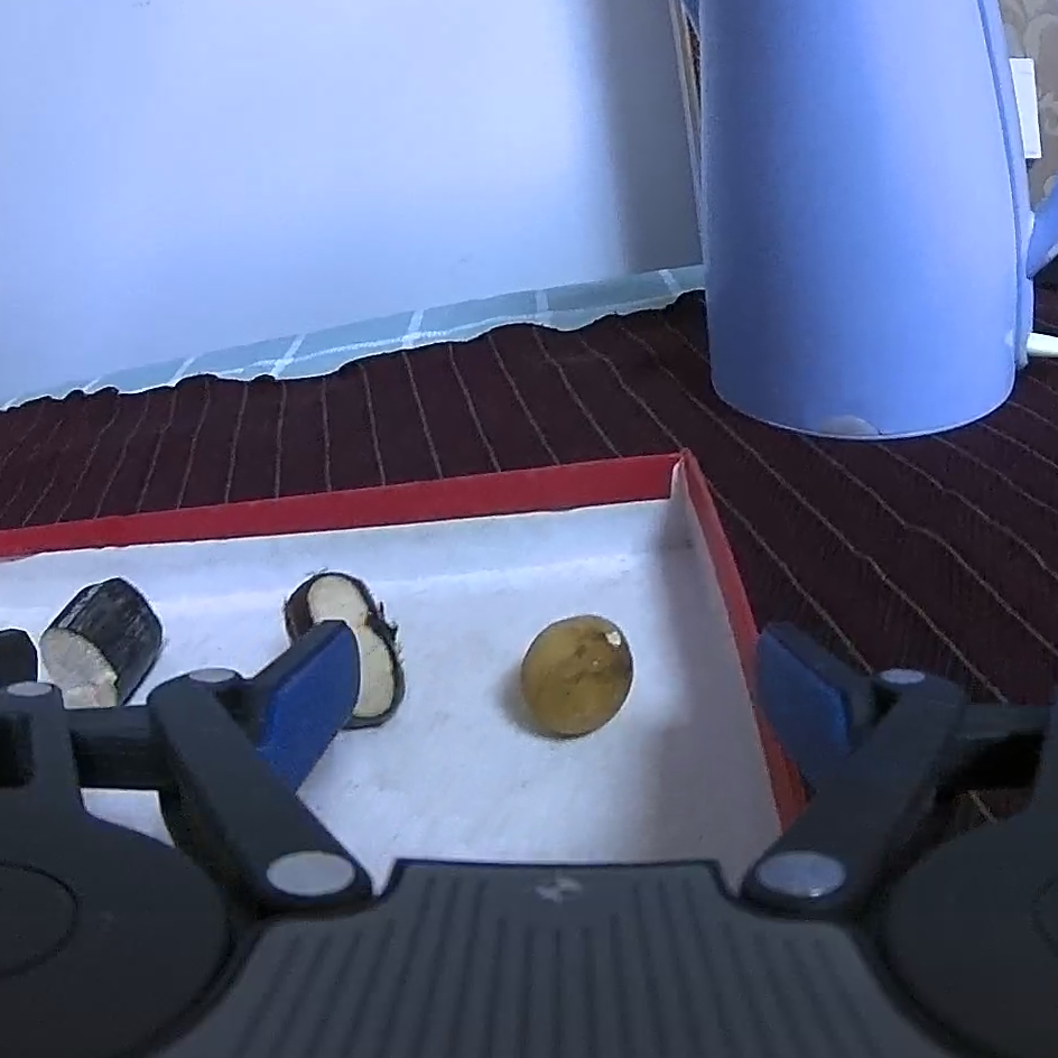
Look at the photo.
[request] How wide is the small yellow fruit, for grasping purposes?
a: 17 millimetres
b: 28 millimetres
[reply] b
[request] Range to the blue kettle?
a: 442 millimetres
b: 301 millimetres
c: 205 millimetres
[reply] b
